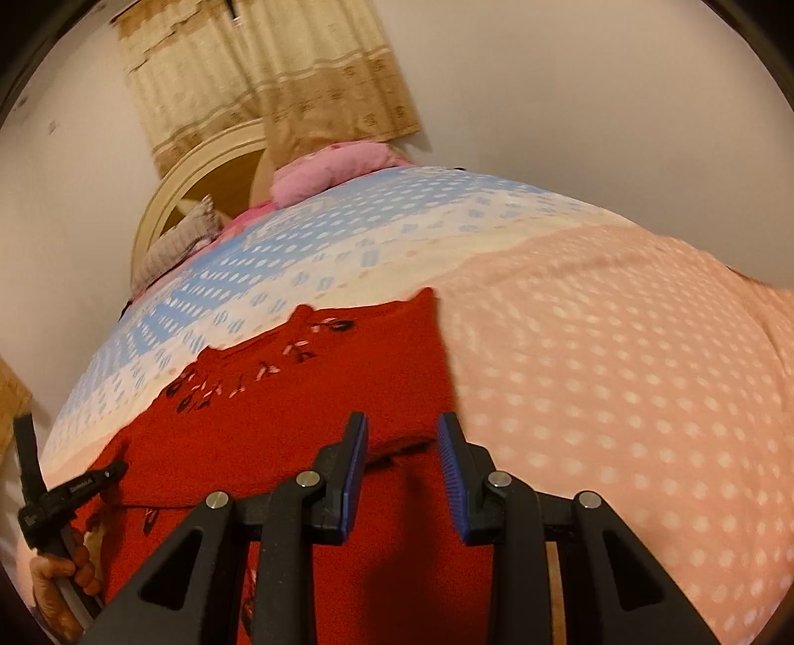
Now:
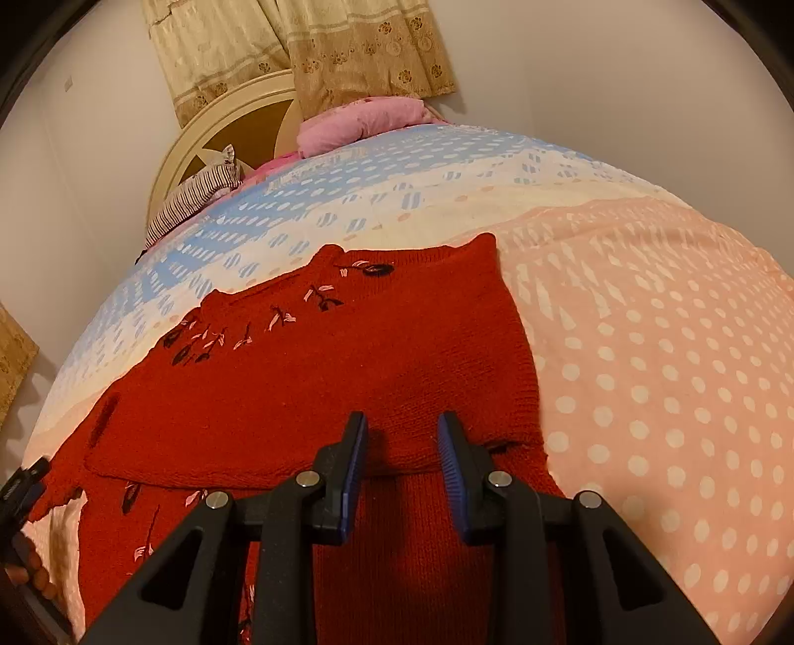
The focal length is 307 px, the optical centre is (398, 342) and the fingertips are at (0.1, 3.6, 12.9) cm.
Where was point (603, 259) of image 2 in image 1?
[527, 296]
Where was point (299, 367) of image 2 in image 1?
[284, 409]
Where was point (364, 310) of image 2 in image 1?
[332, 360]
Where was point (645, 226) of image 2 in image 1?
[571, 259]
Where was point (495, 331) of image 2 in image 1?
[426, 371]
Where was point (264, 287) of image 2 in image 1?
[250, 343]
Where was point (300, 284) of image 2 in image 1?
[281, 340]
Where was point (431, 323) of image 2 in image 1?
[380, 369]
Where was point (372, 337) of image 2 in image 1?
[339, 382]
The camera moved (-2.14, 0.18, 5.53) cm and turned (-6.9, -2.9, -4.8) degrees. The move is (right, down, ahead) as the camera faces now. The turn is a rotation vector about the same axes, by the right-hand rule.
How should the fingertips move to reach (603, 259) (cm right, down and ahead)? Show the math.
Same point in image 1: (527, 296)
Lens distortion: too large to triangulate
Estimated depth ≈ 18.1 cm
Right of the camera ≈ 14.9 cm
Down from the camera ≈ -6.1 cm
From the fingertips = (right, down, depth) − fingertips = (14.9, -6.1, 18.1) − (0.1, 3.6, 12.9) = (14.8, -9.7, 5.2) cm
Between the fingers? no
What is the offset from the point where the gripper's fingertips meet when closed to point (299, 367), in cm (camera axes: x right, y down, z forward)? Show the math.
Same point in image 1: (284, 409)
Lens distortion: small
Corrected for the turn = (284, 409) rotated by (6.9, 2.9, 4.8) degrees = (300, 362)
Shift in y = 362 − 367 = -5 px, too small to triangulate
Estimated depth ≈ 17.8 cm
Right of the camera ≈ -6.0 cm
Down from the camera ≈ 1.5 cm
From the fingertips = (right, down, depth) − fingertips = (-6.0, 1.5, 17.8) − (0.1, 3.6, 12.9) = (-6.1, -2.1, 4.9) cm
Between the fingers? no
